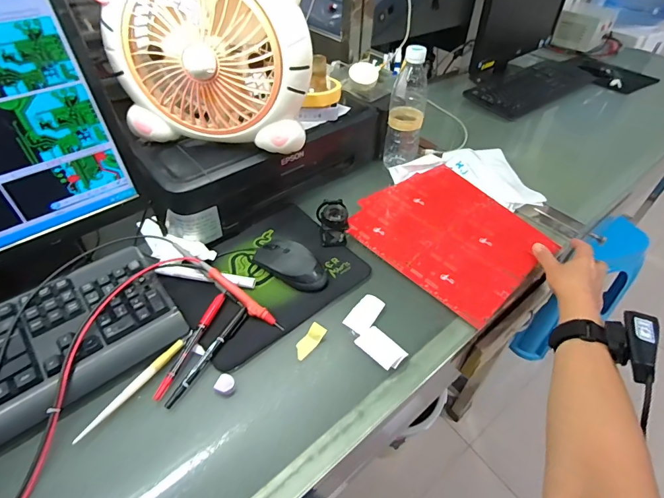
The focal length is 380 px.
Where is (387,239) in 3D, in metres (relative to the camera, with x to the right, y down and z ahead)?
(0.088, -0.016, 0.592)

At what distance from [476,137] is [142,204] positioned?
1135mm

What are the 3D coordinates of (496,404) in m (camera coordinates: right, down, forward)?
(0.478, 0.447, 1.120)

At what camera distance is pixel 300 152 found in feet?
1.911

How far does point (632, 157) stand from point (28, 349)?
6.554 ft

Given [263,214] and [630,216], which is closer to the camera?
[263,214]

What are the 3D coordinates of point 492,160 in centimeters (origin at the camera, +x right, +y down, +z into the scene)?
(31.1, -17.2, 71.9)

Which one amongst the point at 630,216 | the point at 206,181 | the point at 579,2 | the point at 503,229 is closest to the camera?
the point at 206,181

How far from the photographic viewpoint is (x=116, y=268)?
1.618ft

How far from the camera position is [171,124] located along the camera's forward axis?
0.510 metres

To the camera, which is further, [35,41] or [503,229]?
[503,229]

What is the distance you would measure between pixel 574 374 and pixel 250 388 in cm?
33.9

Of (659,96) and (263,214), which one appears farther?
(659,96)

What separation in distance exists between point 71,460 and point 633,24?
202.7 cm

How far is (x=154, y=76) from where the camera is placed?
0.474 m

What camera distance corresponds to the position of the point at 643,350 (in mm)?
375

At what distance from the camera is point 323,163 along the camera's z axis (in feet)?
2.117

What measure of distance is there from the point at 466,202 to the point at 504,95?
466 mm

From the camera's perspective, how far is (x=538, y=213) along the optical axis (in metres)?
0.673

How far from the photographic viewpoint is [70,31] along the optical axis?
393mm

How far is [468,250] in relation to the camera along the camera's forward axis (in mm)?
576

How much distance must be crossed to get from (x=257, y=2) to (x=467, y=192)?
44.9cm

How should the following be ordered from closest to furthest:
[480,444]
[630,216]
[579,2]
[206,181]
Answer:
1. [206,181]
2. [480,444]
3. [579,2]
4. [630,216]
